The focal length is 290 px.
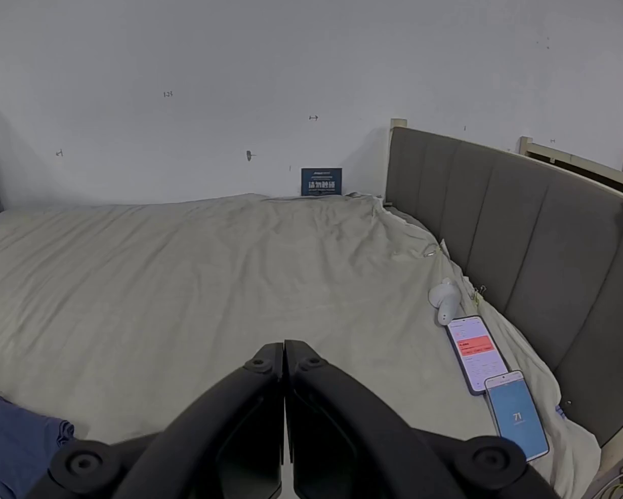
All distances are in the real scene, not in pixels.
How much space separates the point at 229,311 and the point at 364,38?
1132 millimetres

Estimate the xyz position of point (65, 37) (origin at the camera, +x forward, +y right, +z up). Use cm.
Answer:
(72.4, -112.0, 94.6)

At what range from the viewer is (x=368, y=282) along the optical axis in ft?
2.014

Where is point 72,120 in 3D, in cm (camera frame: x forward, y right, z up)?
(92.3, -110.2, 57.3)

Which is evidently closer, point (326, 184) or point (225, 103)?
point (225, 103)

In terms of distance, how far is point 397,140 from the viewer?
1008 mm

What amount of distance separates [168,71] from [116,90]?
259mm

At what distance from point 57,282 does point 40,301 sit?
0.080 m

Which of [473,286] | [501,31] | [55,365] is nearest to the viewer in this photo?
[55,365]

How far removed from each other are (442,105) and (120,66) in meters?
1.439

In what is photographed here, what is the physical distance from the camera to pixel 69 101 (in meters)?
0.880

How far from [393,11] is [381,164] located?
690mm

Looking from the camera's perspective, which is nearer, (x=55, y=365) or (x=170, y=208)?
(x=55, y=365)

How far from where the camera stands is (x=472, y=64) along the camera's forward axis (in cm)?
102.7

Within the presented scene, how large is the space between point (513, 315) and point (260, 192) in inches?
40.74

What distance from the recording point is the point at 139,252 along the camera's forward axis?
704 mm

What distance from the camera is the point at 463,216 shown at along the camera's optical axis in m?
0.612

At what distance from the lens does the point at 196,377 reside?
392 millimetres

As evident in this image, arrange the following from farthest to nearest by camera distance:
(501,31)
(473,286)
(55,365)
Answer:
1. (501,31)
2. (473,286)
3. (55,365)

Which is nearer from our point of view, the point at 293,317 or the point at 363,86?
the point at 293,317

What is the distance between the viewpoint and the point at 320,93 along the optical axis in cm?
104.9

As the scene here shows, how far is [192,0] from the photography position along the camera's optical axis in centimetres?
78.9

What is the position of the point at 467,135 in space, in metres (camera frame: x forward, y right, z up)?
(1.186, 0.762, 0.527)
